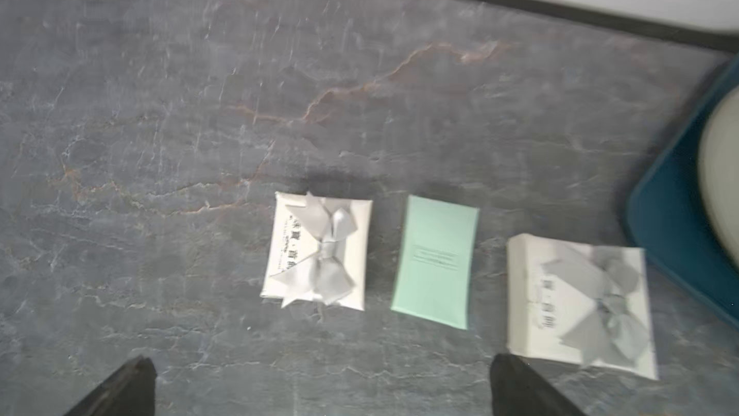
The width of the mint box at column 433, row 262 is 0.049 metres.
